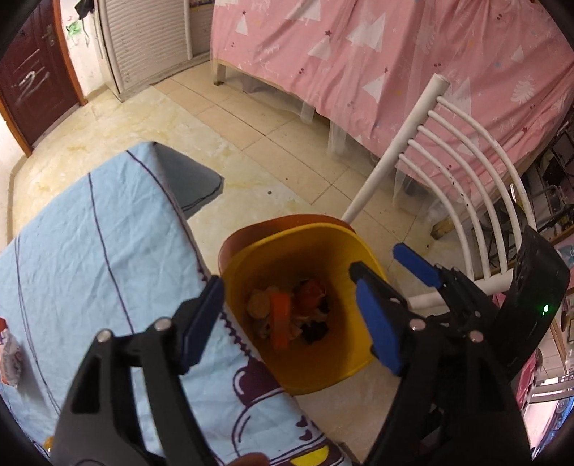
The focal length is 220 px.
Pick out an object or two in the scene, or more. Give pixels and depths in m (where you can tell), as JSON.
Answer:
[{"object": "packet", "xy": [10, 356]}, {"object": "pink-curtained bed", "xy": [395, 63], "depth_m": 0.683}, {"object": "light blue cloth", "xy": [88, 251]}, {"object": "yellow bin", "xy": [337, 247], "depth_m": 0.355}]

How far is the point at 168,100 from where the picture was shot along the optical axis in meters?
1.330

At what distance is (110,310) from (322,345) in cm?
38.3

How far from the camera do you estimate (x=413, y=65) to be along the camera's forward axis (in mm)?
658

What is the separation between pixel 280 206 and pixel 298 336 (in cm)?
73.8

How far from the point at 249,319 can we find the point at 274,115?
1.345m

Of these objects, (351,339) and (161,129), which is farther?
(161,129)

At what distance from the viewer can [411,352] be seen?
0.061 meters

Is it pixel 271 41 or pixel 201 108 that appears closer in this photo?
pixel 271 41

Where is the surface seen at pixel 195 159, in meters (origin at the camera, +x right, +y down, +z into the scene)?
(-0.516, -0.413, 1.134)

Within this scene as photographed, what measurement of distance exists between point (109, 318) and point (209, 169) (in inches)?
12.09

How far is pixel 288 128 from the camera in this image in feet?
4.329

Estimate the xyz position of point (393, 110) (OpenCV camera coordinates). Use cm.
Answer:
(50.0, -57.2, 84.6)

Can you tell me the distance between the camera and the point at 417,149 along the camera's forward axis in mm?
336

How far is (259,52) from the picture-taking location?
1.017 meters

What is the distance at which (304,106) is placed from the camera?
1120 millimetres

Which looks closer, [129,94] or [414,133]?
[414,133]

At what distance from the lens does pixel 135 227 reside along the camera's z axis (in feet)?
0.538
